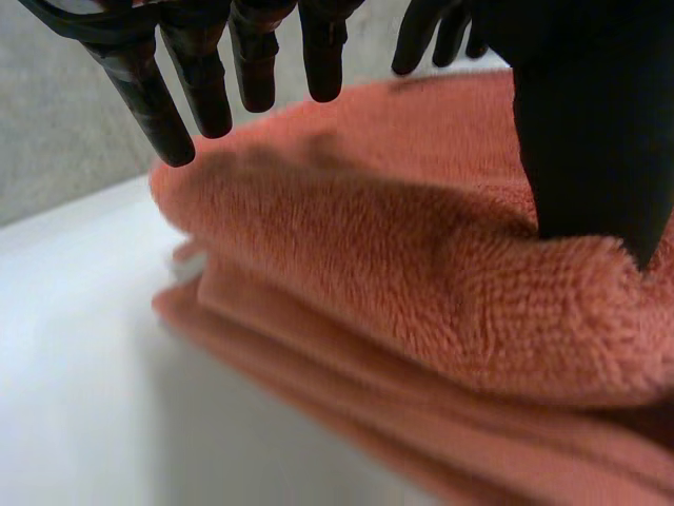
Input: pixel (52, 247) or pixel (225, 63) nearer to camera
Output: pixel (52, 247)
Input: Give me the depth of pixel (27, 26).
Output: 44.4cm
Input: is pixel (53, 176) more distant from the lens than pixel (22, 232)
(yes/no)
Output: yes
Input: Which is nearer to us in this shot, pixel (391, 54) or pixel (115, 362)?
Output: pixel (115, 362)
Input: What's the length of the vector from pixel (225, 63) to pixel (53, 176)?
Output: 26.5cm
